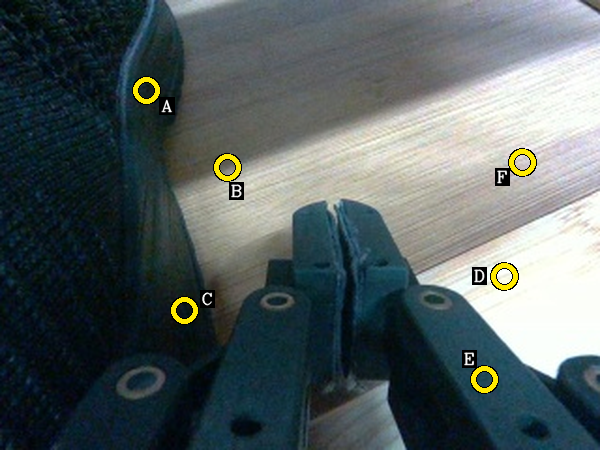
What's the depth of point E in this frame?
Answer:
52 millimetres
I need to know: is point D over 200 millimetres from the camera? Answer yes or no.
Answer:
no
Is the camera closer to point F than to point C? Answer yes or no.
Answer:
no
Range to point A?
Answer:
116 millimetres
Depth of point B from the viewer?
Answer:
135 millimetres
